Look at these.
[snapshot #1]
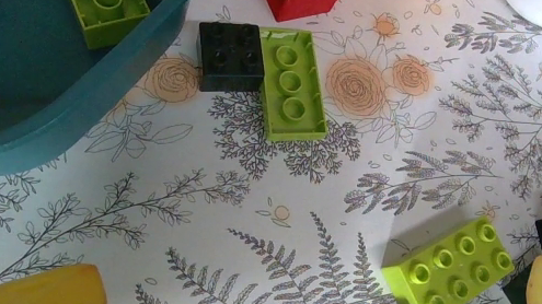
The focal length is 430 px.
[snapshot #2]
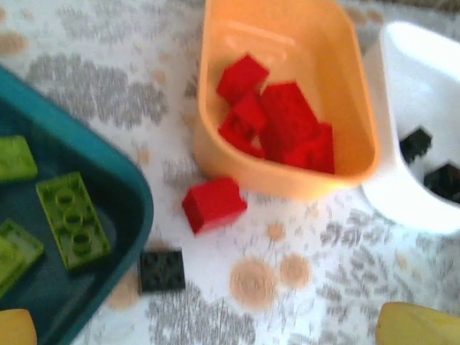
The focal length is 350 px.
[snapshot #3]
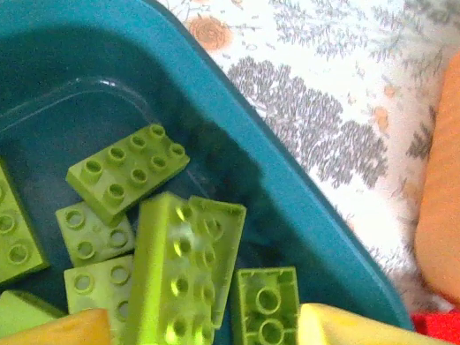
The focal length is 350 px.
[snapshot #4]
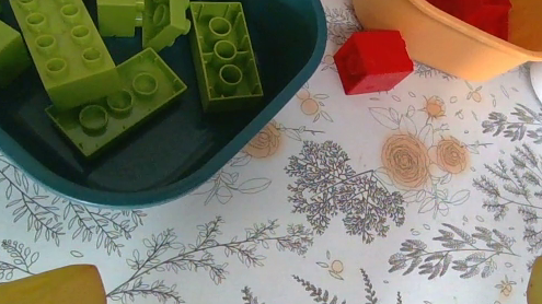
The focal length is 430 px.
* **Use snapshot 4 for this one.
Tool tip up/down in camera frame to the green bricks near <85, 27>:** Up.
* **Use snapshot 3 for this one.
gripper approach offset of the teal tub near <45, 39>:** 11 cm.
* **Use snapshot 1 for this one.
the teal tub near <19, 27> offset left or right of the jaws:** Left 14 cm.
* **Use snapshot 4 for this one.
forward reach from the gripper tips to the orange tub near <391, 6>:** 22 cm.
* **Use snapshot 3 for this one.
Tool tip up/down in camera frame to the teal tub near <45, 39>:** Up.
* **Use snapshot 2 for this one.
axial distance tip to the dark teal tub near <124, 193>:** 15 cm.
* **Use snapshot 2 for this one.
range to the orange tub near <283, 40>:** 41 cm.
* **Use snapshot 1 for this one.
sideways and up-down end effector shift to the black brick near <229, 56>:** Left 4 cm; up 1 cm.
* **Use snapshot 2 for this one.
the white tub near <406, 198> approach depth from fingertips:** 21 cm.
